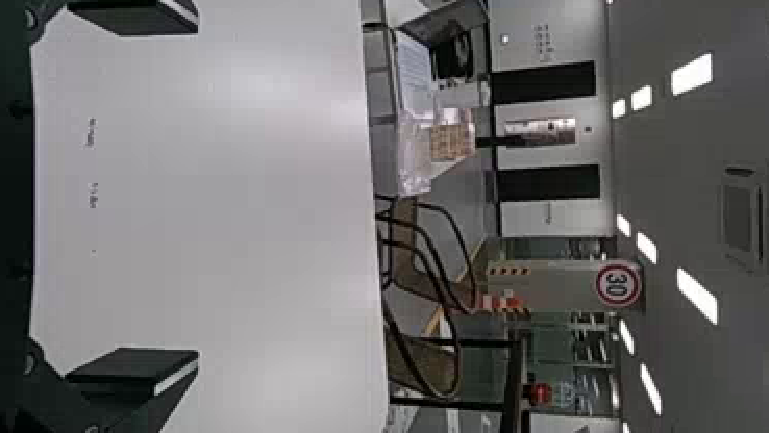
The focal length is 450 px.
Operator: What's the range from the camera to the round sign @ column 619, row 284?
Robot: I'd say 462 cm.
Operator: Does the round sign @ column 619, row 284 measure less than 98 cm from side to side? True or false?
Robot: True.
